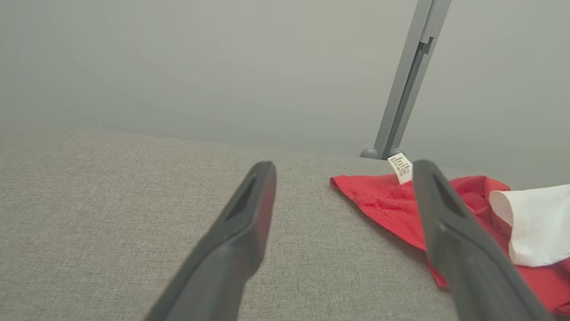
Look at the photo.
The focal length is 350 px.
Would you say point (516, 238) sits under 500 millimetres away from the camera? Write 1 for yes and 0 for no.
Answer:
1
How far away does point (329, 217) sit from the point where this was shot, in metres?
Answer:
0.319 metres.
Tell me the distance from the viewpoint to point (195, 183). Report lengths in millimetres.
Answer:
346 millimetres.
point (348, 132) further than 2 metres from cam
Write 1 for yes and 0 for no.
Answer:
0
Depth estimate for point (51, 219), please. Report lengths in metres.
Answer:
0.286 metres.
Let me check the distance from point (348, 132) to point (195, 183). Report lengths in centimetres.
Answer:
46.4 centimetres.
